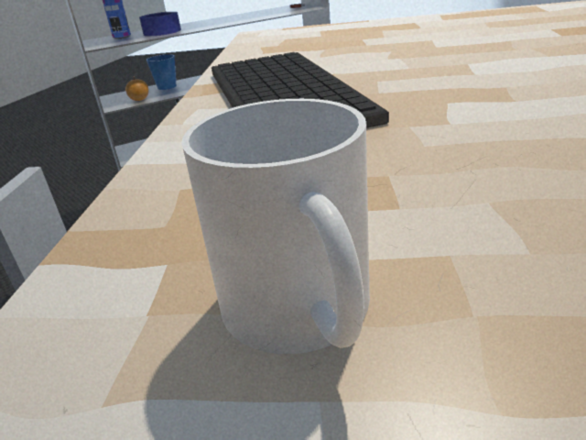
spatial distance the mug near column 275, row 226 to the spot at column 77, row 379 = 4.8 inches.
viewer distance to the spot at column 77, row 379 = 8.9 inches.
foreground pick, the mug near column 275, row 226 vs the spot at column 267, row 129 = The mug near column 275, row 226.
